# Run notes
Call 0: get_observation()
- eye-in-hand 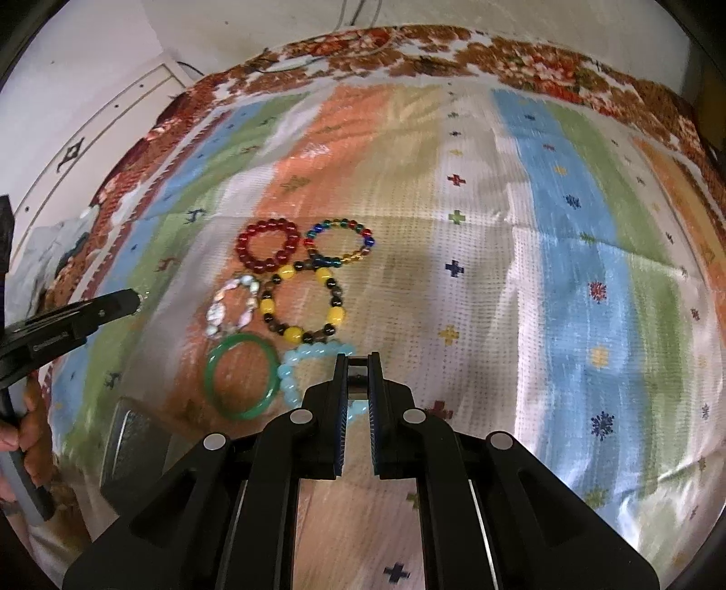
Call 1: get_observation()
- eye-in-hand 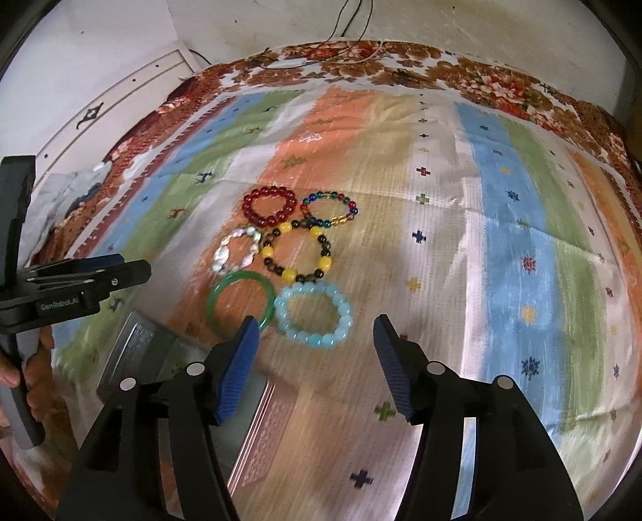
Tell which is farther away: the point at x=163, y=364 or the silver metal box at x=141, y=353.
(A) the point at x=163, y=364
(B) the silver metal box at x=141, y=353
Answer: (A)
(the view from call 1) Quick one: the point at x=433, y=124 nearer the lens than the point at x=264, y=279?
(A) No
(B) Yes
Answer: (A)
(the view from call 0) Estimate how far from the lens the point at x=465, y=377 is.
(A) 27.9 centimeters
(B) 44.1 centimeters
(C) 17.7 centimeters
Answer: (C)
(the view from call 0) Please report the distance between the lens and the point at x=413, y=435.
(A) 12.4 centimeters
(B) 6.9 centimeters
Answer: (B)
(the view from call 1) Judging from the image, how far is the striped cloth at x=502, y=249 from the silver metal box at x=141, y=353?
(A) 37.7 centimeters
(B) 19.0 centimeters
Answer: (A)
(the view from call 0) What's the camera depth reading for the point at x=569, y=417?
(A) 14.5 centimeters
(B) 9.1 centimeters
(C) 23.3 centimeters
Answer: (A)
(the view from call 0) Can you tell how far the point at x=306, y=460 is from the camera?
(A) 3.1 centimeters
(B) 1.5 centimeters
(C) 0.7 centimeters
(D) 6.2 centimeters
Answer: (D)
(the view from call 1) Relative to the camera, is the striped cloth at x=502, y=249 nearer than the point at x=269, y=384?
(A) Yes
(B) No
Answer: (B)
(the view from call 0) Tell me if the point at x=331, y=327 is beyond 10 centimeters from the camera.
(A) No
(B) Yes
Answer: (B)
